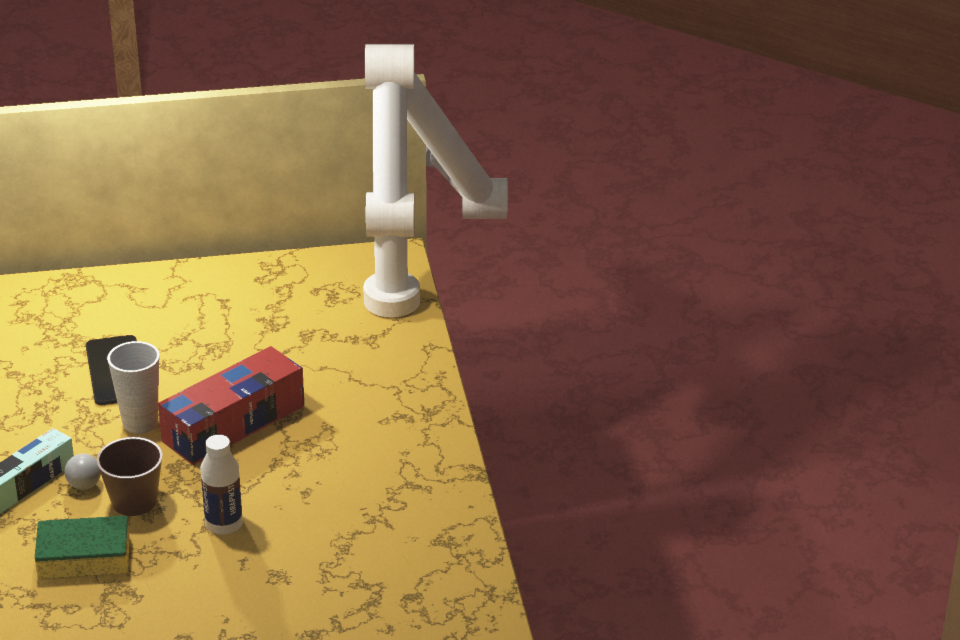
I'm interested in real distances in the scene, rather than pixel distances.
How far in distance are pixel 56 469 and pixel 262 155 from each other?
2.102 feet

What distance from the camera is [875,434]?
412.7cm

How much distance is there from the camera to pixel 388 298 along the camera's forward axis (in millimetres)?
3296

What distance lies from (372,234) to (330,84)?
263 millimetres

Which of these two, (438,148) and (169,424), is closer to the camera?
(169,424)

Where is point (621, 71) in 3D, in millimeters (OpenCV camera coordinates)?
(333, -585, 5245)

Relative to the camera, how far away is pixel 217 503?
2.884 metres

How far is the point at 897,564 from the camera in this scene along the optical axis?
3833 mm

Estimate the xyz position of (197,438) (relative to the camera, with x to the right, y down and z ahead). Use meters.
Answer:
(-0.382, 0.160, 3.012)

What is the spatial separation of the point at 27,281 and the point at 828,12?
2.401 meters

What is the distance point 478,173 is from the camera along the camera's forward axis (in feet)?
11.182

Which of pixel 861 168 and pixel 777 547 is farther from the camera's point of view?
pixel 861 168

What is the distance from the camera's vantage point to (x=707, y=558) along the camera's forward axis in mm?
3842

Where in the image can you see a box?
[232, 403]

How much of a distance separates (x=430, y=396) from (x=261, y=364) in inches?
9.65

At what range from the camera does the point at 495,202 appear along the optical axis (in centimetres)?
344.8

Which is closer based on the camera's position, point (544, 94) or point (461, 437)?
point (461, 437)

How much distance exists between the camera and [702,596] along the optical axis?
3.763 meters
